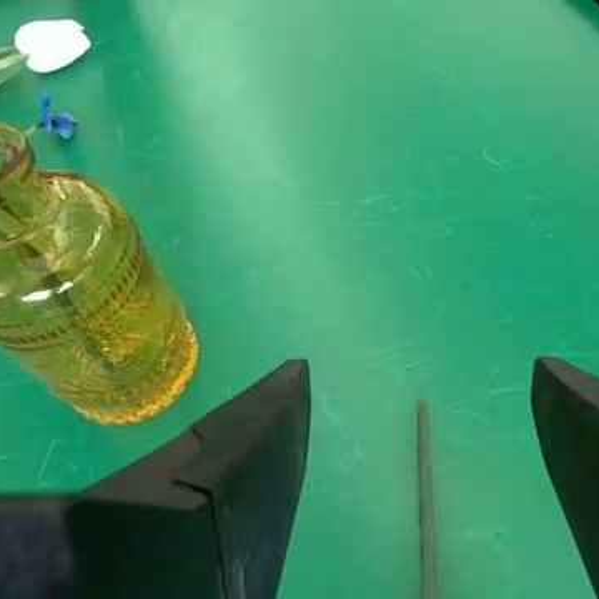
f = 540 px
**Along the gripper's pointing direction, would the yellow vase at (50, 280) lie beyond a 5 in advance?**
No.

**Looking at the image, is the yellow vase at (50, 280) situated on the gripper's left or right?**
left

